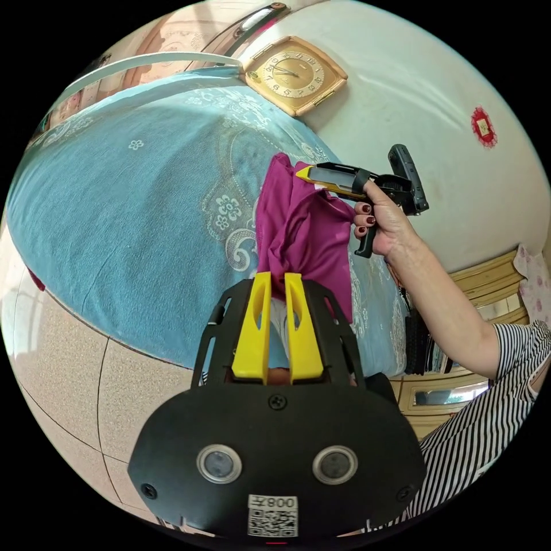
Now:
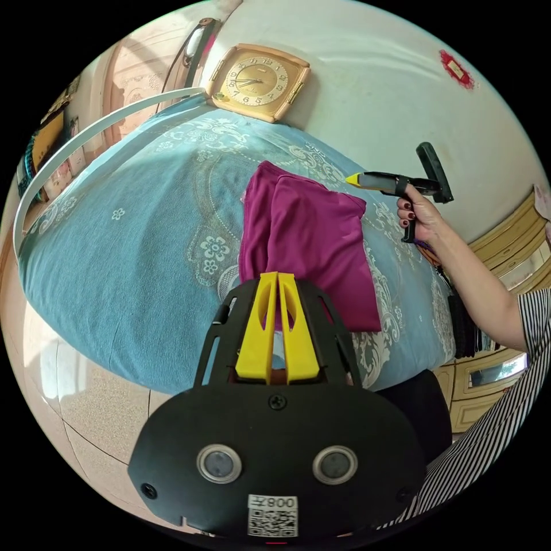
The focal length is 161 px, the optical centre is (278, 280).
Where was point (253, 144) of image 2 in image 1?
[273, 130]
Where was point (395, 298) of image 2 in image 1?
[364, 301]
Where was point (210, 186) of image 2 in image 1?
[231, 151]
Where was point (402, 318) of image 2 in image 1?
[367, 320]
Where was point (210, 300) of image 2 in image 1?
[217, 253]
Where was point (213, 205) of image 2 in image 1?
[232, 169]
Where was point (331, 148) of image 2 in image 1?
[335, 157]
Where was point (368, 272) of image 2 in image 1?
[348, 272]
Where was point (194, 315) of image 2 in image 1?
[199, 264]
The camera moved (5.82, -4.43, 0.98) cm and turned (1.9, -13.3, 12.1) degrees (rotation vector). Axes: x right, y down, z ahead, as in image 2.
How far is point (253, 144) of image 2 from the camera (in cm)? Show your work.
Same point in image 1: (273, 130)
Lens distortion: too large to triangulate
Estimated depth ≈ 43.6 cm
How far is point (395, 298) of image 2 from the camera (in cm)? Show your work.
Same point in image 1: (364, 301)
Lens distortion: too large to triangulate
Estimated depth ≈ 41.8 cm
